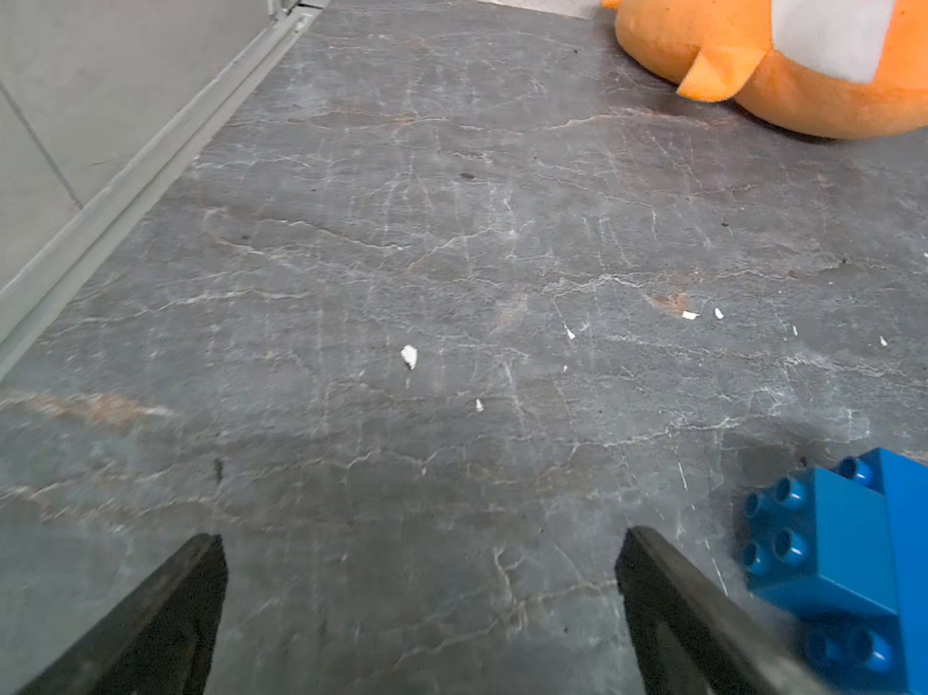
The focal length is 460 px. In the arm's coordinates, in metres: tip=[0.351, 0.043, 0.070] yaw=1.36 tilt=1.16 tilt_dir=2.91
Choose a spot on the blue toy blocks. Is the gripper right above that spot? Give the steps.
Blue toy blocks: pixel (905, 592)
Going straight down, the gripper lands at: (412, 609)
Gap right in the image ≈ 0.134 m
Gap up in the image ≈ 0.001 m
Image right, in the arm's axes = (cos(yaw), sin(yaw)) = (cos(1.36), sin(1.36)) = (0.209, 0.978)
Image up, in the arm's axes = (-sin(yaw), cos(yaw)) = (-0.978, 0.209)
Move = gap right × image right + gap up × image up = 0.134 × (0.209, 0.978) + 0.001 × (-0.978, 0.209) = (0.027, 0.131) m
Goal = tip + move = (0.351, 0.043) + (0.027, 0.131) = (0.378, 0.174) m
Length of the move = √(0.027² + 0.131²) = 0.134 m
Lined up (within 0.02 m)? 0.134 ≥ 0.02, so no
